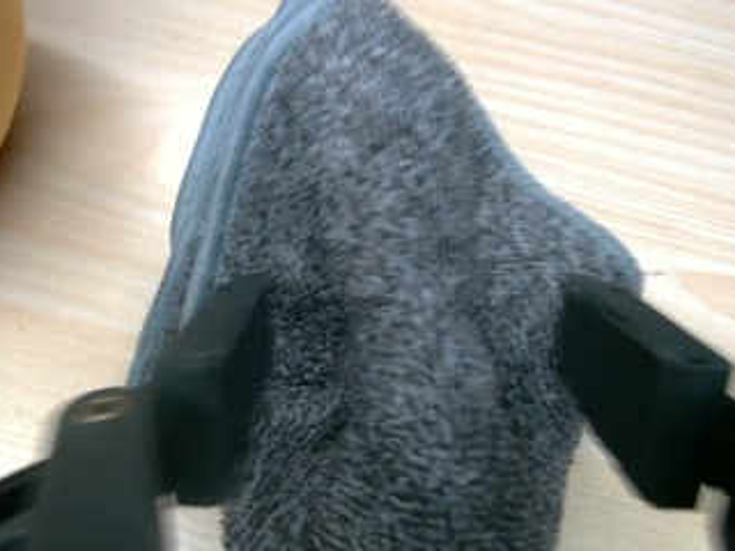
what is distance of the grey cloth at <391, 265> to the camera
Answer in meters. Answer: About 0.124m from the camera.
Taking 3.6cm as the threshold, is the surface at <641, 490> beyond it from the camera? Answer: Yes
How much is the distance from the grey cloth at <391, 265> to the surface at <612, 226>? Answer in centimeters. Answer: approx 9.1cm
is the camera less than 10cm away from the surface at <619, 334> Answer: Yes
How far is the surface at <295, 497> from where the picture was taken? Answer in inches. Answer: Around 4.1in.
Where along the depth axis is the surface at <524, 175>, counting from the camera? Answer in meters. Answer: That's 0.170m.
